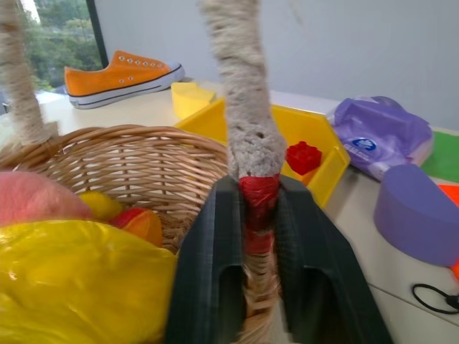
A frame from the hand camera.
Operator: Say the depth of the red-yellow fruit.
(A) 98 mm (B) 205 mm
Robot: (B) 205 mm
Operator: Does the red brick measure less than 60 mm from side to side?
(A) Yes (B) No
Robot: (A) Yes
